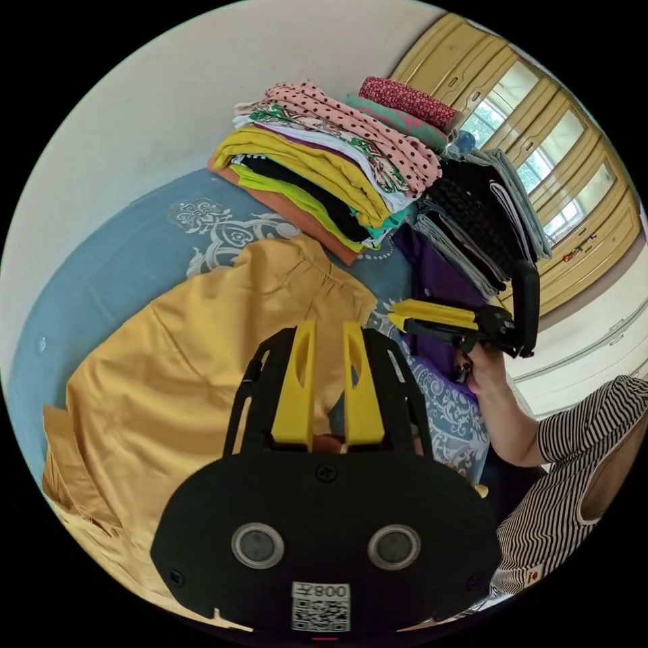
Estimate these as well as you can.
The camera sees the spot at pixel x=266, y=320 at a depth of two hundred eighty-four millimetres.
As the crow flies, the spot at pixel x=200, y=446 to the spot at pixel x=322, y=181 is four hundred seventy-one millimetres.
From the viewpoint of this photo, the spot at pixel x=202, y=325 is two hundred thirty-six millimetres away.
